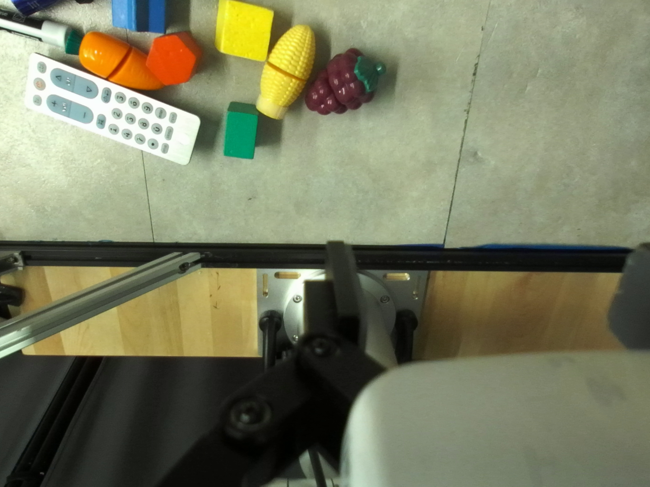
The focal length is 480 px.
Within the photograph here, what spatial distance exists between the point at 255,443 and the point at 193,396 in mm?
1063

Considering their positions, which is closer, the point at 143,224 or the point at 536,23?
the point at 536,23

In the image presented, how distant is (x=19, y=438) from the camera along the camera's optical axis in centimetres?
91.6

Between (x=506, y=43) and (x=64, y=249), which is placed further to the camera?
(x=64, y=249)

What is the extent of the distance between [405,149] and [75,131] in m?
0.31

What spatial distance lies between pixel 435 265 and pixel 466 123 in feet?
0.48

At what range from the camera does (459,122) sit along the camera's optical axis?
462 mm

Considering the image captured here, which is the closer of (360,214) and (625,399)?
(625,399)

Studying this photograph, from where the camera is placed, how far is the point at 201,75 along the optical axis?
42.2 cm

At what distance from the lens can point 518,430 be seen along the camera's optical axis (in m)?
0.07

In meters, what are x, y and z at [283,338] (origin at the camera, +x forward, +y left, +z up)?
(0.550, 0.048, -0.109)

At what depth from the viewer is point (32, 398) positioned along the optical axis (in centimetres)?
100.1

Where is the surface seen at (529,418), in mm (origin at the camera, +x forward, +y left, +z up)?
(73, -30, -26)

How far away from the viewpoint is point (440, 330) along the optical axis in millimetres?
583

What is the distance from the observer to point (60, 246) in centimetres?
48.5

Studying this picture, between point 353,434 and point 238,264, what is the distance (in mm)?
440

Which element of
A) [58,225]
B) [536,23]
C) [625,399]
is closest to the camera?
[625,399]

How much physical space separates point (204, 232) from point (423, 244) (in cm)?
23.1

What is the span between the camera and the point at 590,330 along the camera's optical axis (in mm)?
599

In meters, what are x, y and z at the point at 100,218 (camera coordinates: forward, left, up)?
(0.479, 0.231, 0.026)

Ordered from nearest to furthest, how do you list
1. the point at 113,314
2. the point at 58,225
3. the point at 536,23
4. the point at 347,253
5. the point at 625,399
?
1. the point at 625,399
2. the point at 347,253
3. the point at 536,23
4. the point at 58,225
5. the point at 113,314

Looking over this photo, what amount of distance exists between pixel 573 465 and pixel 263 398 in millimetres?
56

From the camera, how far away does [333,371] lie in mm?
100
